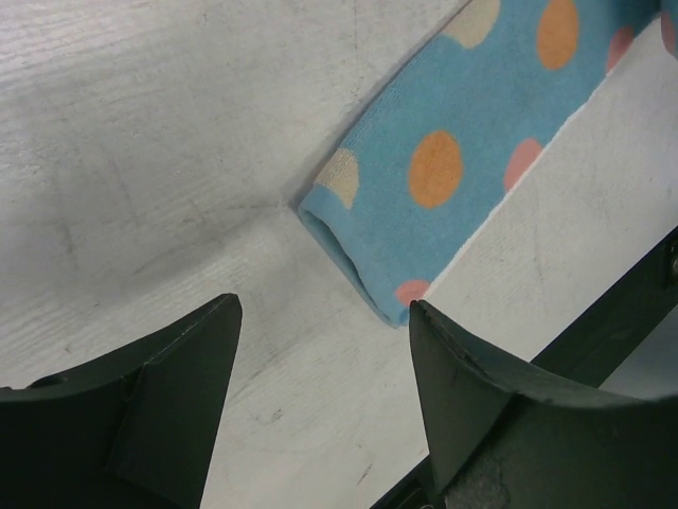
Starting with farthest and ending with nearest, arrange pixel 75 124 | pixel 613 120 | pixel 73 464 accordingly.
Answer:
1. pixel 613 120
2. pixel 75 124
3. pixel 73 464

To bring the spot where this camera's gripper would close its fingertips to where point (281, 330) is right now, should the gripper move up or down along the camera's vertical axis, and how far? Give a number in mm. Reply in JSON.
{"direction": "down", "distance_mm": 23}

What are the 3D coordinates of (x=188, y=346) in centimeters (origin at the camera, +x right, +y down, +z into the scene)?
(-3.6, 2.1, 10.1)

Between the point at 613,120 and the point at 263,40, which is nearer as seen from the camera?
the point at 263,40

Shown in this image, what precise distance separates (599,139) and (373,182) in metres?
0.246

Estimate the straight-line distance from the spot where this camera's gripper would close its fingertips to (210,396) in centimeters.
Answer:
4.9

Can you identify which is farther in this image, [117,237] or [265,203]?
[265,203]

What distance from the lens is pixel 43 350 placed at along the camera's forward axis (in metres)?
0.174

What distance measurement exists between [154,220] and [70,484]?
0.138 meters

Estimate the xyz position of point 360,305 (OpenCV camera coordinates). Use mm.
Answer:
(15, 29, 262)

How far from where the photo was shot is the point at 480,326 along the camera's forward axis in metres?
0.337

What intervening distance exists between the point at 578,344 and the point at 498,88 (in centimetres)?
30.6

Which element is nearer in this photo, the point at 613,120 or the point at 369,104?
the point at 369,104

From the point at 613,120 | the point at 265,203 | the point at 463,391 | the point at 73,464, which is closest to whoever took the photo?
the point at 73,464

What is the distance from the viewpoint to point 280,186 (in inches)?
8.32

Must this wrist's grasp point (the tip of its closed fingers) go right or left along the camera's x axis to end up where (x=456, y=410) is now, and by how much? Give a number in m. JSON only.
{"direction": "right", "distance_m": 0.031}

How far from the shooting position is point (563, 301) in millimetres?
400

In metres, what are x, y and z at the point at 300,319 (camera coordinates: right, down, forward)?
(-0.021, 0.035, 0.240)

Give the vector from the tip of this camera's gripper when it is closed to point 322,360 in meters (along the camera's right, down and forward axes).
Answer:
(-0.004, 0.045, 0.108)

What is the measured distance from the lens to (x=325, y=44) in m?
0.203

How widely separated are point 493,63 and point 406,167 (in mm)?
92

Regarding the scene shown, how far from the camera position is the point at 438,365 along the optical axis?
106 millimetres

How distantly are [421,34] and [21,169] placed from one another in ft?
0.670

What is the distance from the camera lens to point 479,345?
0.324 feet

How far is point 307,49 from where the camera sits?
0.655 ft

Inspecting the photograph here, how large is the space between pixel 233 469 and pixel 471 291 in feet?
0.676

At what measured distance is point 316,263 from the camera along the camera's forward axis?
0.236m
